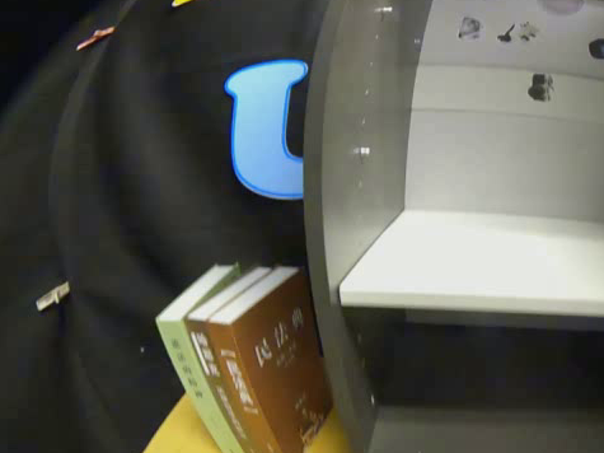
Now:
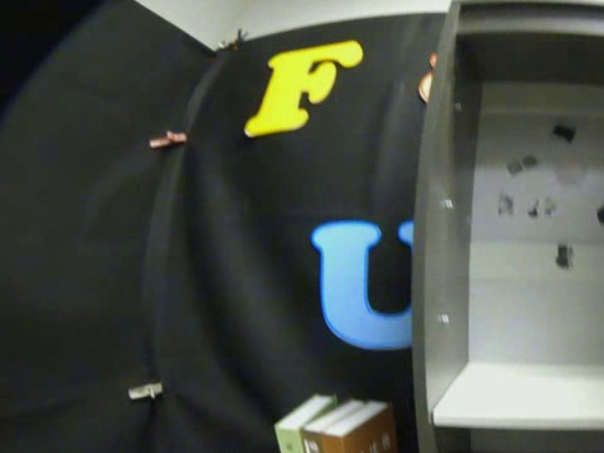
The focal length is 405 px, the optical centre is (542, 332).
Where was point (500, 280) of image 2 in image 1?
[452, 110]
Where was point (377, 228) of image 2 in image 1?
[303, 64]
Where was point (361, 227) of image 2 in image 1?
[285, 65]
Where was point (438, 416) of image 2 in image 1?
[346, 293]
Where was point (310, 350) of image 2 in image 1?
[219, 209]
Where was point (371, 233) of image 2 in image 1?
[296, 70]
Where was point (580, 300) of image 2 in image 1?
[553, 139]
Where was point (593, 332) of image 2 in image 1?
[564, 178]
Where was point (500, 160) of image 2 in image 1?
out of view
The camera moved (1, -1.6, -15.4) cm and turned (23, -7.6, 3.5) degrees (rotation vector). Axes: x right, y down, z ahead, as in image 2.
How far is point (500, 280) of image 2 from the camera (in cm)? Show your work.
Match in image 1: (452, 110)
Lens distortion: too large to triangulate
Depth by eye ≈ 71.8 cm
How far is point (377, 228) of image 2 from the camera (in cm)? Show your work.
Match in image 1: (303, 64)
Lens distortion: too large to triangulate
Depth by eye ≈ 76.4 cm
